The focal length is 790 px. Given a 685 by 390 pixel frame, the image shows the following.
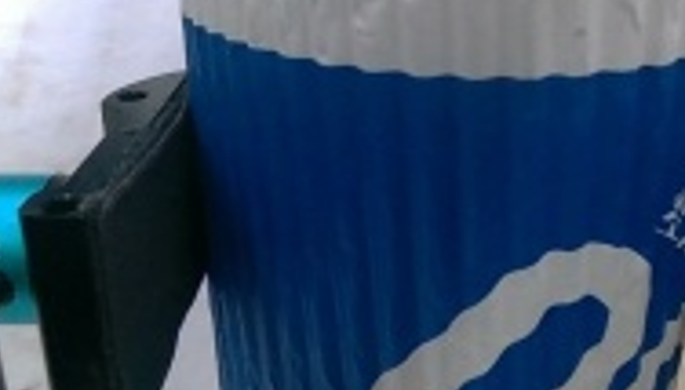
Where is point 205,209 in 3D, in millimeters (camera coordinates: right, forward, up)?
(-15, 89, -1)

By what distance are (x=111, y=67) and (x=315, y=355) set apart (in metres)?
0.156

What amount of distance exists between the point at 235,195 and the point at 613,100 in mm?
38

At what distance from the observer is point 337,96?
6.7 cm

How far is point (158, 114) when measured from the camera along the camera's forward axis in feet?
0.289

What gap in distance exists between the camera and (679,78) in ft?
0.220

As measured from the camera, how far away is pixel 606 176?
6.8cm

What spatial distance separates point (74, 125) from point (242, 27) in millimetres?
149

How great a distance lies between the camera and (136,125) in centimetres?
8.6

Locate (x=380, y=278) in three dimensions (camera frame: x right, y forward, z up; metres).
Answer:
(0.004, 0.072, -0.007)

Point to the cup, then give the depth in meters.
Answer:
[475, 231], 0.068 meters

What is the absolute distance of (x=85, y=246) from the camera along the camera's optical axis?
0.229 feet

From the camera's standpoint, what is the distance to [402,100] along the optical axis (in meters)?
0.065

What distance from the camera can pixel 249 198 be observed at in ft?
0.257

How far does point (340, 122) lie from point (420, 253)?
14 mm
